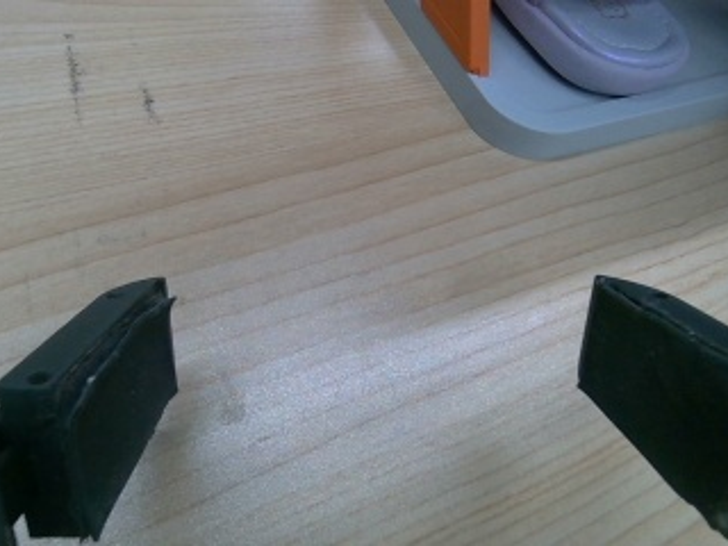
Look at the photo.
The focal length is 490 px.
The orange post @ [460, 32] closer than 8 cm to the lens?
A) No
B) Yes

A

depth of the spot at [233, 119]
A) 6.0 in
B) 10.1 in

A

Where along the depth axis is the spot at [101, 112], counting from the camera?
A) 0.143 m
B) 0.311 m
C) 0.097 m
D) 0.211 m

A

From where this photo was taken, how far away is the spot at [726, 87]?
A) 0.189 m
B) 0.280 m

A

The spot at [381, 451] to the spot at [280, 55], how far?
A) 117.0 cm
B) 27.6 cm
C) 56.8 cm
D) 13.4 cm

D

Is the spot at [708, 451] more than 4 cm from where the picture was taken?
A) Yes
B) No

A

